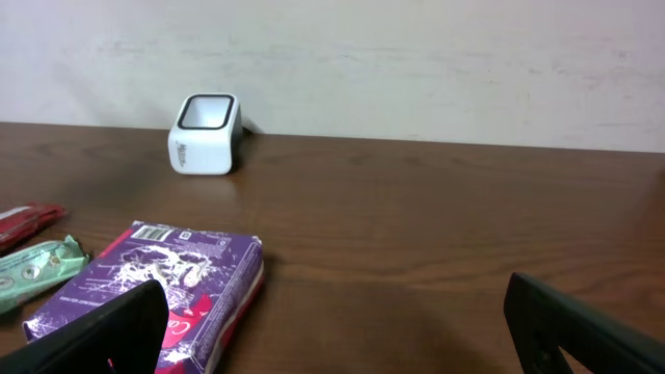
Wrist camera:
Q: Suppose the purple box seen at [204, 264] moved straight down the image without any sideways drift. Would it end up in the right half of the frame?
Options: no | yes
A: no
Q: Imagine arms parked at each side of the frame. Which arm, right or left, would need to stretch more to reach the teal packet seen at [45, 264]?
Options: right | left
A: right
